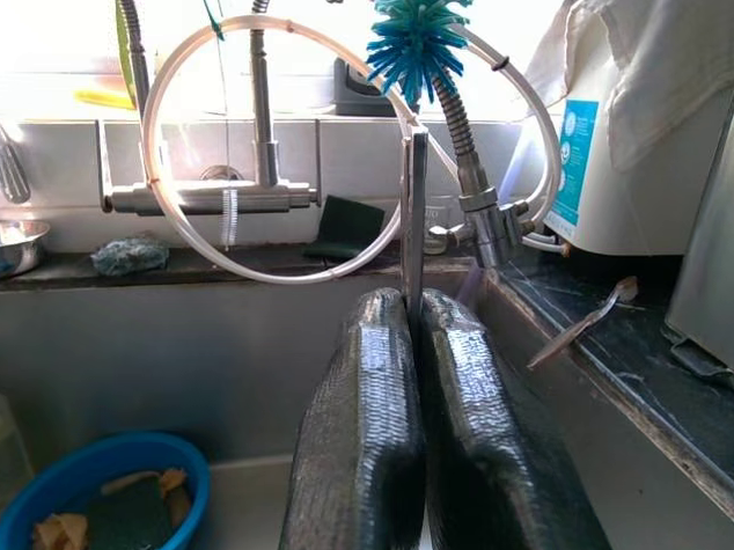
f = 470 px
Depth of the thin metal utensil at (415, 217) from the viewer? Answer in a sentence.
The photo places the thin metal utensil at (415, 217) at a depth of 3.4 inches.
